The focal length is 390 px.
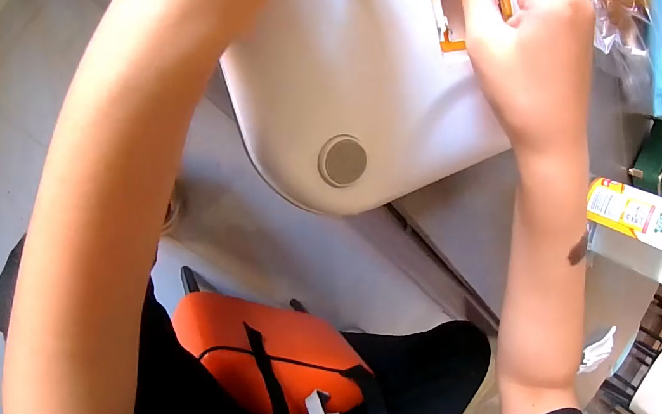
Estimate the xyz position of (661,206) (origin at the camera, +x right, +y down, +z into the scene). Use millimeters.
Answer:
(251, -10, 217)

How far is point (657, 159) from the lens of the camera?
1.146 ft

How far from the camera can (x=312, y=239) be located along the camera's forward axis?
78.4cm

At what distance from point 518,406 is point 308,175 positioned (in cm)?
22.6

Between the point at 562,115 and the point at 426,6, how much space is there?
0.278ft

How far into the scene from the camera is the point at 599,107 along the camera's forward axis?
0.32 m

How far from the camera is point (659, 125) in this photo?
1.210ft

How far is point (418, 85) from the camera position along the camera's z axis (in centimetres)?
18.3

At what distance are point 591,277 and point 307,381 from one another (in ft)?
1.23

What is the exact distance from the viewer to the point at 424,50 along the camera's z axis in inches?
7.10

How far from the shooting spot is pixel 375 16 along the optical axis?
165 millimetres

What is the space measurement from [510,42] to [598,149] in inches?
11.16

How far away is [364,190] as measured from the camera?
185 mm

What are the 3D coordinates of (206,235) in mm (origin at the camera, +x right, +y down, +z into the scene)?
(-214, 46, 645)

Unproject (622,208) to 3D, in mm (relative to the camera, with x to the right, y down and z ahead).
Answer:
(228, -7, 244)

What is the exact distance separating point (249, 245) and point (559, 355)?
56.2cm

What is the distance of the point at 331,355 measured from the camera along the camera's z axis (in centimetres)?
50.0
